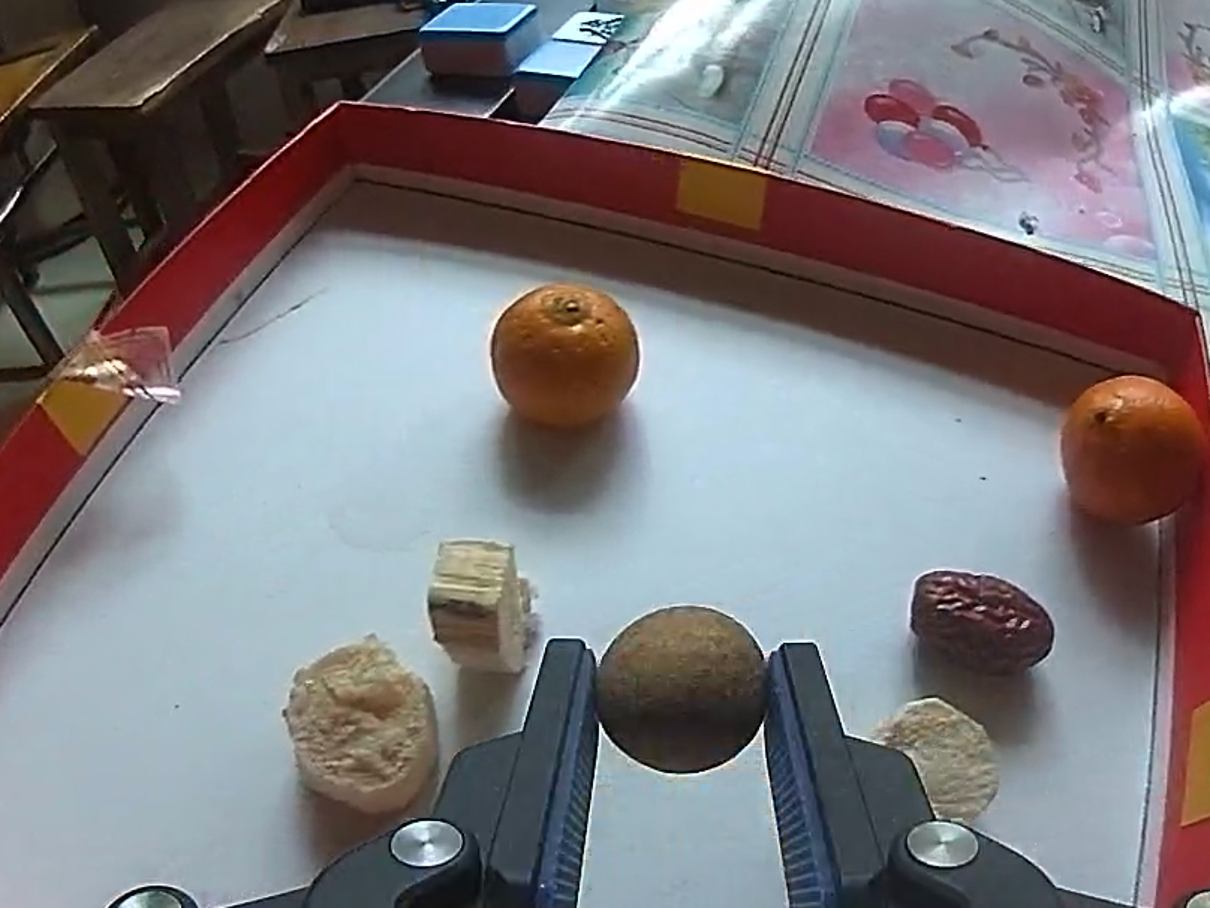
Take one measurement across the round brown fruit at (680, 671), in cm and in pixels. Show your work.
Actual size ≈ 2.2 cm
Edges: (680, 606), (680, 773)
Apparent size = 773 - 606 = 167 px
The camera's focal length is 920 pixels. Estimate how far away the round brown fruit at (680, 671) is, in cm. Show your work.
Distance = focal length * actual size / apparent size = 920 * 2.2 / 167 = 12.1 cm
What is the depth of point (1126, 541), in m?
0.201
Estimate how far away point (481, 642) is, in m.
0.157
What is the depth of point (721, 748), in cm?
11.4
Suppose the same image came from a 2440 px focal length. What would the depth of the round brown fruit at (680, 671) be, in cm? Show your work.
Distance = focal length * actual size / apparent size = 2440 * 2.2 / 167 = 32.1 cm
